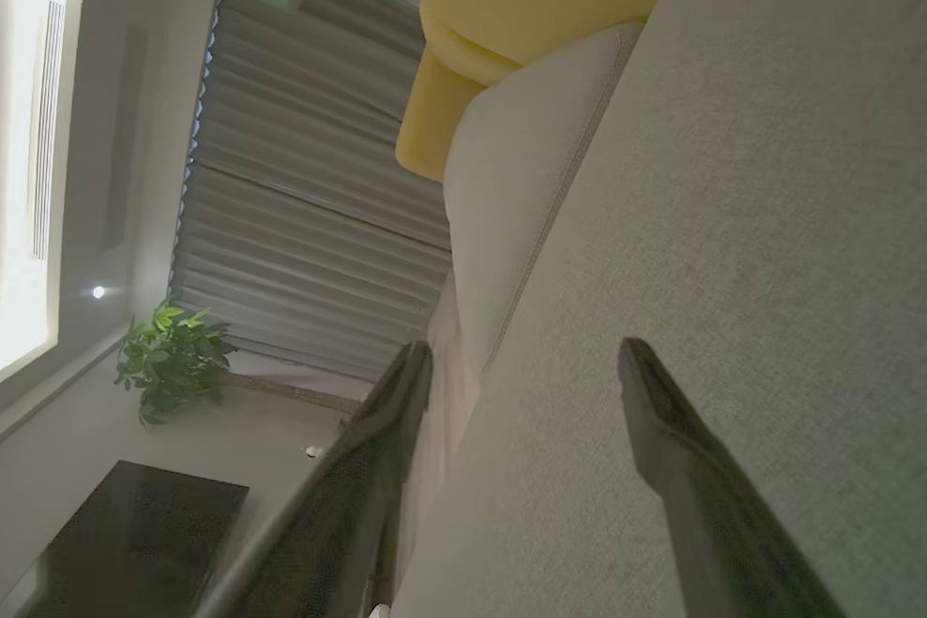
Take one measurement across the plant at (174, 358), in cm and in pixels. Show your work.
Physical span ~ 65.4 cm
Edges: (149, 320), (203, 402)
Apparent span = sqrt((203 - 149)**2 + (402 - 320)**2) = 98 px
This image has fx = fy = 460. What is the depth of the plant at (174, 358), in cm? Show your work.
Depth = focal length * physical span / apparent span = 460 * 65.4 / 98 = 307.0 cm
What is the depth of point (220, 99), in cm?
310.8
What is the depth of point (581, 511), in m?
0.227
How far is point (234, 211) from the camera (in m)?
3.430
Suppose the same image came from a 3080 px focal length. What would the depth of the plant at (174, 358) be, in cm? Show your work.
Depth = focal length * physical span / apparent span = 3080 * 65.4 / 98 = 2055.4 cm
